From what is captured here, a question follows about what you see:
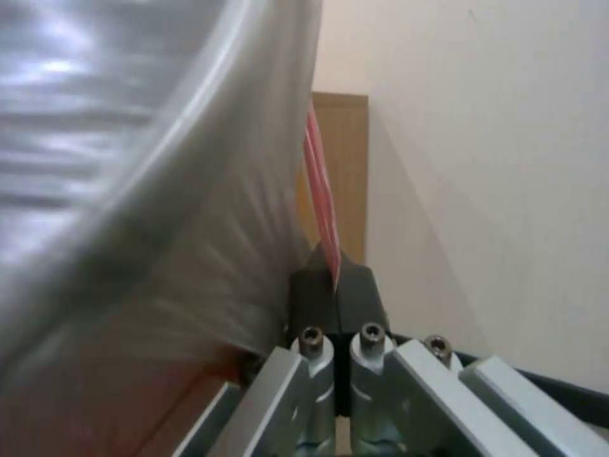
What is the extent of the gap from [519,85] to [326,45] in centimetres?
35.1

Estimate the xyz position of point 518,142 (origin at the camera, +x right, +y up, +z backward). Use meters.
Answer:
(0.369, 0.114, -0.530)

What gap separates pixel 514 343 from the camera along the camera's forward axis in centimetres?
60.6

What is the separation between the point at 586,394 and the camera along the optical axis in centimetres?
57.2

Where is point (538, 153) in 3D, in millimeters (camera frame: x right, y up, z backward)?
(398, 97, -523)

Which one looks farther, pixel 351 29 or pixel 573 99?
pixel 351 29

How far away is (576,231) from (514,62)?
243 millimetres

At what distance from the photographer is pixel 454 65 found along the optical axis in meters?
0.55

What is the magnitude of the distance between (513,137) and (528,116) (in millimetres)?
32

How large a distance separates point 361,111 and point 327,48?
129 mm

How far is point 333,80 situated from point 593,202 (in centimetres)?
48.0

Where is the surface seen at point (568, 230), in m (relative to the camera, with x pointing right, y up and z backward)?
(0.455, 0.000, -0.529)

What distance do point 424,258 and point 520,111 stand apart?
0.853 ft

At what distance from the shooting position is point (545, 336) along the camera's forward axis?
58.0 centimetres

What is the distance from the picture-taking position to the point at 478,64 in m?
0.53

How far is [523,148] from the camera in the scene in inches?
20.87

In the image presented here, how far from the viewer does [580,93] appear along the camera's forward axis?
0.48 metres

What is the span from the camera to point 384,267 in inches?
26.92

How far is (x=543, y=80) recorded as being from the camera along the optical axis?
499 millimetres
